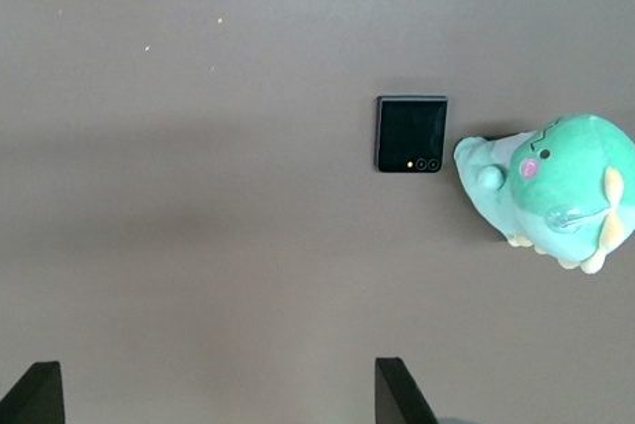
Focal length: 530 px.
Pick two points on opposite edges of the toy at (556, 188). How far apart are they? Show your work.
Actual size ≈ 12.4 cm
Opposite edges: (543, 129), (574, 267)
Apparent size = √((574 - 543)² + (267 - 129)²) = 141 px
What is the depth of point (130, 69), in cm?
57.1
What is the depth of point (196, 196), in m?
0.605
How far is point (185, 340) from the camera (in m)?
0.650
